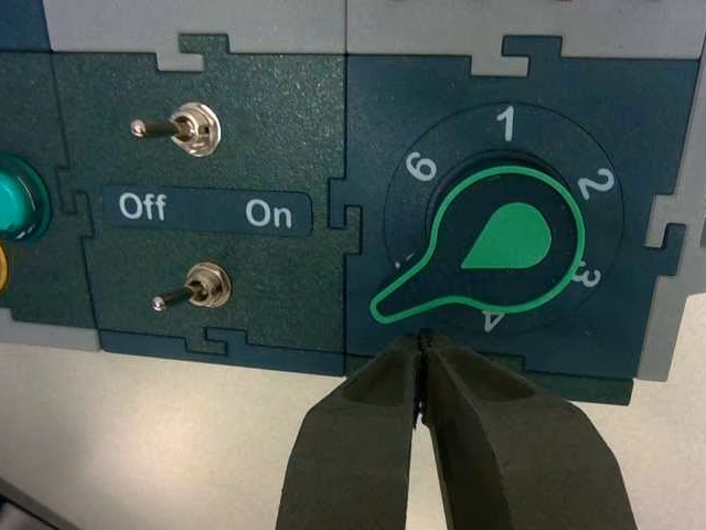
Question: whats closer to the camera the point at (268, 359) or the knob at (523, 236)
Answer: The knob at (523, 236)

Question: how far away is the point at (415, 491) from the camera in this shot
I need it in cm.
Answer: 28.6 cm

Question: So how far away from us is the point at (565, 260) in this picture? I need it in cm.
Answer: 12.4 cm

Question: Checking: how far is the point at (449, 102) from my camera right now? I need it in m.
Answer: 0.136 m

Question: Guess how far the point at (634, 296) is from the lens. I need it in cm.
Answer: 14.0 cm

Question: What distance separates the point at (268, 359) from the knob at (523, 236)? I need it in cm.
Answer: 10.3 cm

